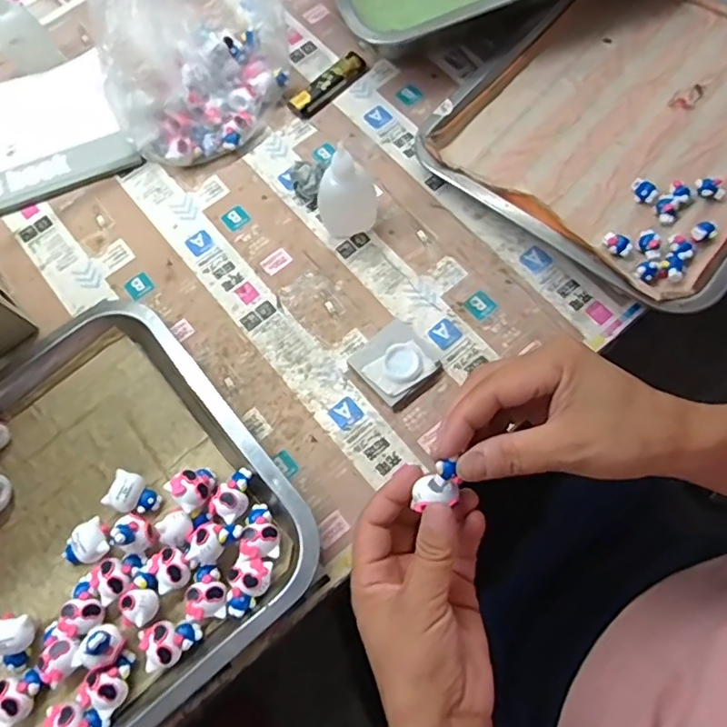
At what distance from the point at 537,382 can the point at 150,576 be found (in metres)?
0.265

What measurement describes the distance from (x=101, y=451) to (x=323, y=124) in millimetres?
327

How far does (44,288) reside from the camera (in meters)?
0.456

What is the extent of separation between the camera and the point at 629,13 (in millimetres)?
499

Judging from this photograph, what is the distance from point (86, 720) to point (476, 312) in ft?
1.195

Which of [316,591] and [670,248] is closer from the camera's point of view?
[316,591]

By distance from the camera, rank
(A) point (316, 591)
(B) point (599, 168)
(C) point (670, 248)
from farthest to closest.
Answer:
(B) point (599, 168) > (C) point (670, 248) > (A) point (316, 591)

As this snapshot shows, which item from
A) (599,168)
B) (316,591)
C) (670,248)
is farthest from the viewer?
(599,168)

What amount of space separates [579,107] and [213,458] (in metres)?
0.408

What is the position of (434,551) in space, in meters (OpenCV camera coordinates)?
(0.037, 0.099, 0.299)

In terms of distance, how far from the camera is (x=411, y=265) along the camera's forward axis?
17.70 inches

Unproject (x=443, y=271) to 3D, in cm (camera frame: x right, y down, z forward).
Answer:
(6.3, -7.2, 44.6)

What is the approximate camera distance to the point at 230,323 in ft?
1.435

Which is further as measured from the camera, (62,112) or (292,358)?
(62,112)

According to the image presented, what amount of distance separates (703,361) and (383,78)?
0.765 m

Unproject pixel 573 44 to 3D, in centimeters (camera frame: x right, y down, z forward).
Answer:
(18.5, -28.0, 50.0)

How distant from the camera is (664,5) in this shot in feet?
1.628

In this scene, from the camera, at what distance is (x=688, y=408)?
29.3cm

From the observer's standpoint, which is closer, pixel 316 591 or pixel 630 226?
pixel 316 591

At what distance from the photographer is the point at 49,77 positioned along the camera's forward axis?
52.4cm

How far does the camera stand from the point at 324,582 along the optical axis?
0.367 m

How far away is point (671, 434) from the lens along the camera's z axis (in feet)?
0.909

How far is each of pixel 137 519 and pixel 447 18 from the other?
0.442 meters
